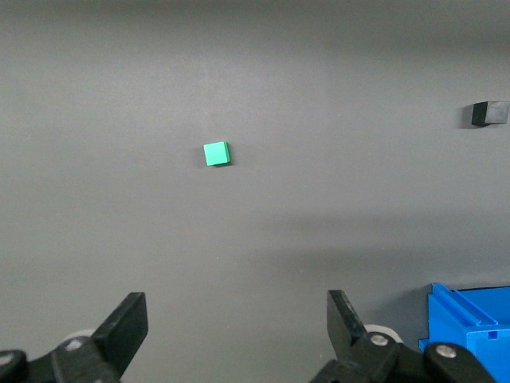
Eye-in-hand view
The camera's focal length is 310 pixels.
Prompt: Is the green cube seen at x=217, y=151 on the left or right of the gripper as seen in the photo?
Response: I'm going with left.

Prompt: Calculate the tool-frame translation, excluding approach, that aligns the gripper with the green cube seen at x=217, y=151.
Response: You'd move 0.059 m left and 0.104 m up.

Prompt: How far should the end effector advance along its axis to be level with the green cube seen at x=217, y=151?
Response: Close to 0.374 m.

